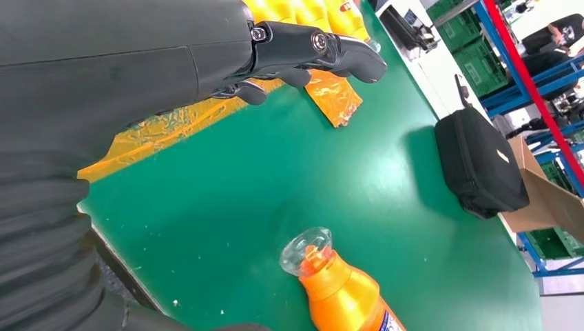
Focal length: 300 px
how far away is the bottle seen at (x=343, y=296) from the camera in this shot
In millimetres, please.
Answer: 318
